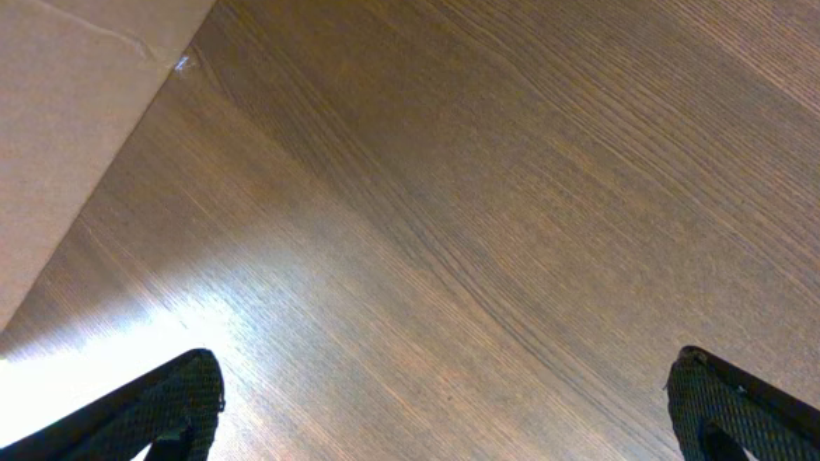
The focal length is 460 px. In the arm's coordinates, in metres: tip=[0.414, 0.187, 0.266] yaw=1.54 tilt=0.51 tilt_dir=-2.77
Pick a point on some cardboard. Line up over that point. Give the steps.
Cardboard: pixel (101, 13)
Going straight down, the gripper lands at: (523, 257)
Gap right in the picture ≈ -0.332 m
Gap up in the picture ≈ 0.191 m
Picture right, in the arm's axes = (cos(yaw), sin(yaw)) = (cos(1.54), sin(1.54)) = (0.031, 1.000)
Picture up, in the arm's axes = (-sin(yaw), cos(yaw)) = (-1.000, 0.031)
Move = gap right * picture right + gap up * picture up = -0.332 * (0.031, 1.000) + 0.191 * (-1.000, 0.031) = (-0.201, -0.326) m
Goal = tip + move = (0.414, 0.187) + (-0.201, -0.326) = (0.213, -0.139) m
Distance to move = sqrt((-0.201)^2 + (-0.326)^2) = 0.383 m
Lined up to begin with (within 0.02 m)? 0.383 >= 0.02, so no
